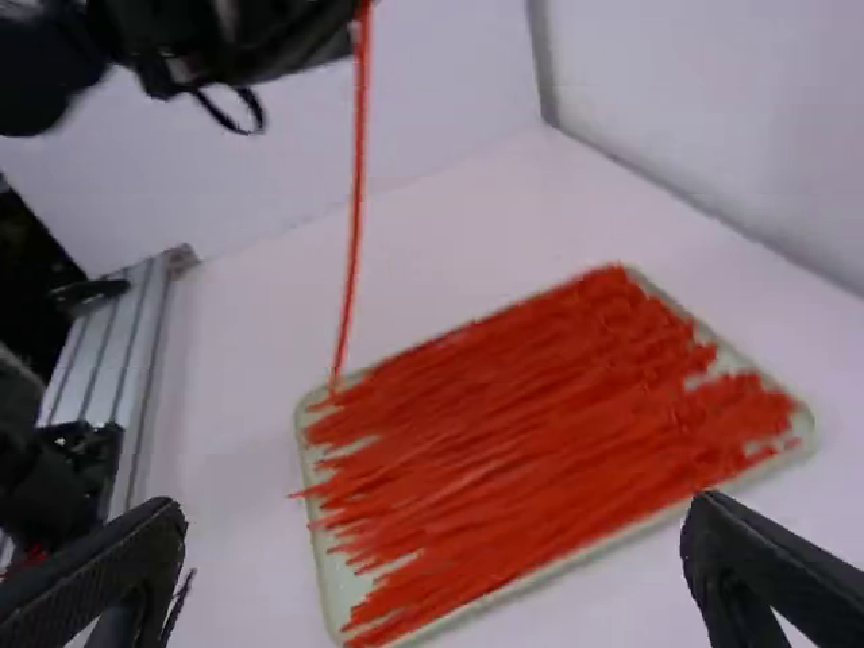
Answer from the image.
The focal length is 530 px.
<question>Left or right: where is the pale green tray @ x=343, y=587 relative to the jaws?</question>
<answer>left</answer>
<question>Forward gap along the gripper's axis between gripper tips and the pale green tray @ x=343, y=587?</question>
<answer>190mm</answer>
